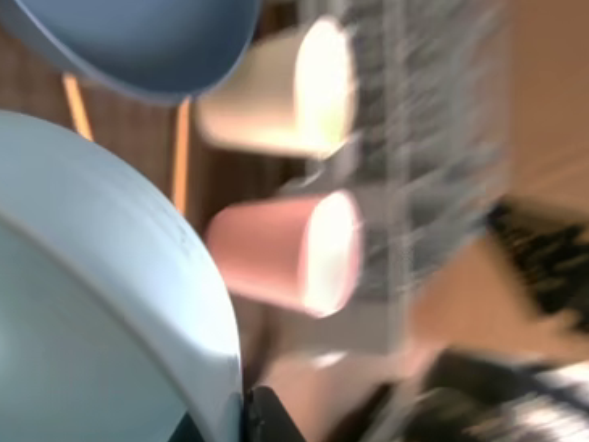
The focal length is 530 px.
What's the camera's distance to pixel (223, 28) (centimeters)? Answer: It's 30 centimeters away.
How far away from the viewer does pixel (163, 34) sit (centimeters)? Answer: It's roughly 29 centimeters from the lens.
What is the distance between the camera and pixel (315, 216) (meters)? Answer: Its depth is about 0.31 meters.
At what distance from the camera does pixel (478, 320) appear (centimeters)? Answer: Around 99 centimeters.
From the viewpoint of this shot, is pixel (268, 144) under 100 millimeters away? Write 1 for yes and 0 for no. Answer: 0
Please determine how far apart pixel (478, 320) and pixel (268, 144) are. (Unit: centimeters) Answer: Estimated: 79 centimeters.
